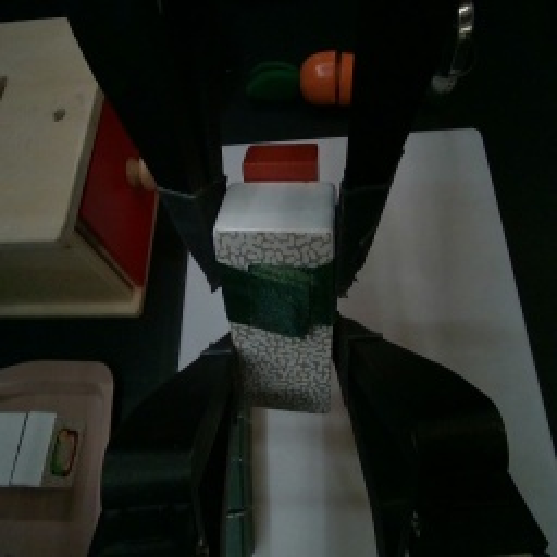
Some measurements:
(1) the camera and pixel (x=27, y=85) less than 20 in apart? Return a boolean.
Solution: true
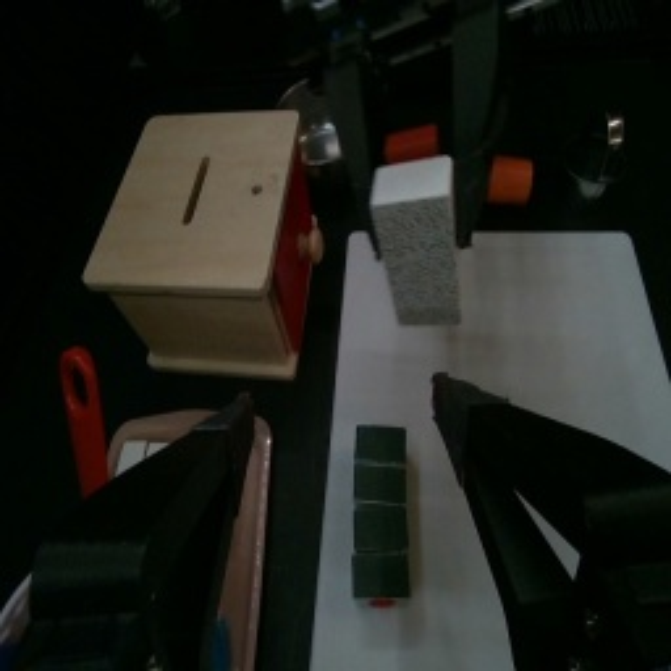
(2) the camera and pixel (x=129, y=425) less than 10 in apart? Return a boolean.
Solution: false
